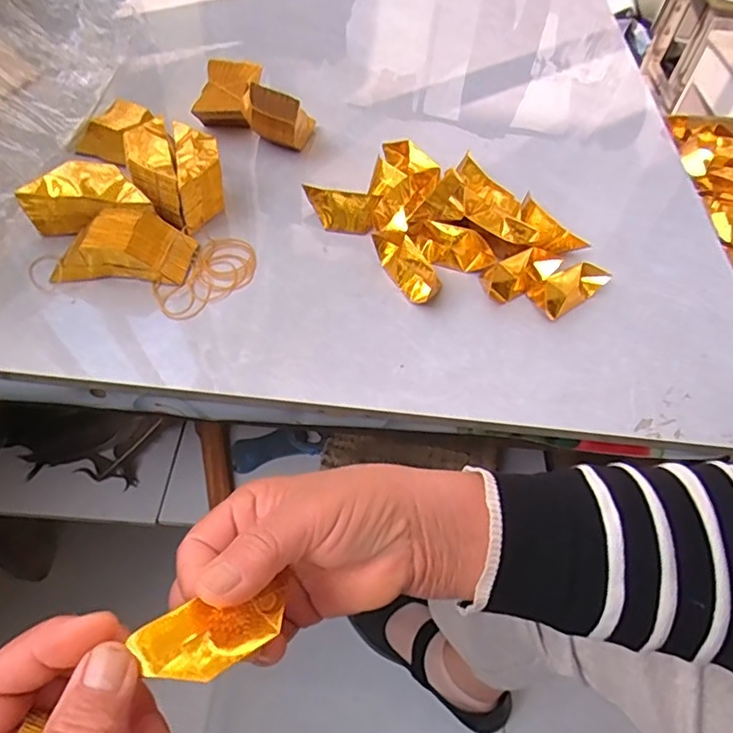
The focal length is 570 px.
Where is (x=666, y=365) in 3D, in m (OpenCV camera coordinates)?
(0.210, -0.001, 0.401)

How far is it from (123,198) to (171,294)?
76mm

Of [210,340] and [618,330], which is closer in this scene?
[210,340]

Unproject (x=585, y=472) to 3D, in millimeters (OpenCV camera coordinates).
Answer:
(122, 59, 318)

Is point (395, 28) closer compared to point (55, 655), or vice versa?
point (55, 655)

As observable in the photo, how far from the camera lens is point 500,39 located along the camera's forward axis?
733mm

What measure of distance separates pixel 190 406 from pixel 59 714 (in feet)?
0.692

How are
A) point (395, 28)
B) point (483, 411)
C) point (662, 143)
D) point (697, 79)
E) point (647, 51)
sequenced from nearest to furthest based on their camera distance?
point (483, 411) → point (662, 143) → point (395, 28) → point (697, 79) → point (647, 51)

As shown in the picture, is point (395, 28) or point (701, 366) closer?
point (701, 366)

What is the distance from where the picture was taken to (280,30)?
2.319 feet

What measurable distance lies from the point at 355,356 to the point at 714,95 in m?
1.320

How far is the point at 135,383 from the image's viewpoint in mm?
355

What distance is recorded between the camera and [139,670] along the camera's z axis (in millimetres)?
198

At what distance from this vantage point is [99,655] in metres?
0.193

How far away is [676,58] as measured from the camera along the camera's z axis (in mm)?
1852

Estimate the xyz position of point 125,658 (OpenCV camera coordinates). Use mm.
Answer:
(-82, 100, 196)

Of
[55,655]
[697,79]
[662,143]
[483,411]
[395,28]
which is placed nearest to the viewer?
[55,655]

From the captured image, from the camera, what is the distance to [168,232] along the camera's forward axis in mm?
413

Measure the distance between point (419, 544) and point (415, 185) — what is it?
0.976 ft

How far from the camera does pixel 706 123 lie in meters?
0.669

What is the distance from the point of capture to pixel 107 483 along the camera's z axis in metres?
0.544

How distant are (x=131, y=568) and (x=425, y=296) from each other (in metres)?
0.614

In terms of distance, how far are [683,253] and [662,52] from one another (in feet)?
5.678
